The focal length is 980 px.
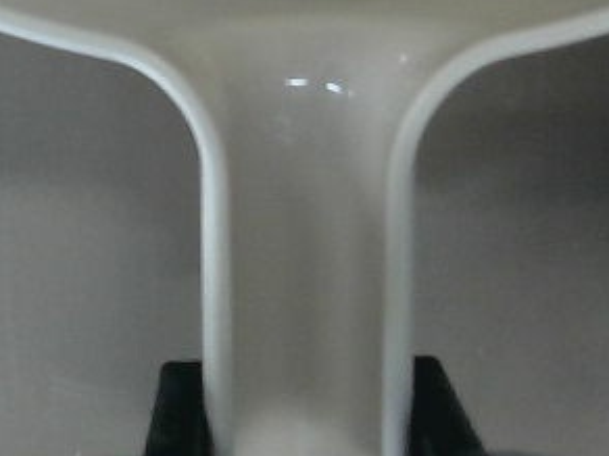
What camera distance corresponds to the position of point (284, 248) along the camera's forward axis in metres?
0.150

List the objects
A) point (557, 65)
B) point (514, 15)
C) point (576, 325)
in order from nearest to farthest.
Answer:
point (514, 15) < point (557, 65) < point (576, 325)

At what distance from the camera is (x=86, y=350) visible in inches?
9.04

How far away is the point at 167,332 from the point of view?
0.228m

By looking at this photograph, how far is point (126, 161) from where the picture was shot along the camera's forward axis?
0.213 metres

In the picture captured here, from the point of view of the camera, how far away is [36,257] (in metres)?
0.221

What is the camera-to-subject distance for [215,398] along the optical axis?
0.474ft

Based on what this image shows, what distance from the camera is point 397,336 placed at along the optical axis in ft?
0.475

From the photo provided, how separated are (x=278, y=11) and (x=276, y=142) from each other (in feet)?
0.069

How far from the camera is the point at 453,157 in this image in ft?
0.697

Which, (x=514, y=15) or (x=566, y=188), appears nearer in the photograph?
(x=514, y=15)

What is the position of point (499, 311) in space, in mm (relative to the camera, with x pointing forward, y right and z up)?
(225, 44, -19)

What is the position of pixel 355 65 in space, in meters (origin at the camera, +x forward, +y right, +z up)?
(0.145, 0.008, 0.024)

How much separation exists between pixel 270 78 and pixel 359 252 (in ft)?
0.097

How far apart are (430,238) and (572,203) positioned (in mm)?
31

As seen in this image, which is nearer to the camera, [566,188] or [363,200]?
[363,200]

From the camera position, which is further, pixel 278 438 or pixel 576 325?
pixel 576 325

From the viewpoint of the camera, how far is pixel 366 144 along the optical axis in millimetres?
146

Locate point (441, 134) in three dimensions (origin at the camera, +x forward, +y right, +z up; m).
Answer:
(0.211, 0.029, 0.020)

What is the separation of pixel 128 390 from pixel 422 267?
0.248 feet

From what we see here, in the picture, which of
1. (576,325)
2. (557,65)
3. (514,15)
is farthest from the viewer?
(576,325)

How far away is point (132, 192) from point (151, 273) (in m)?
0.020

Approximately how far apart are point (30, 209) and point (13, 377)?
0.044m
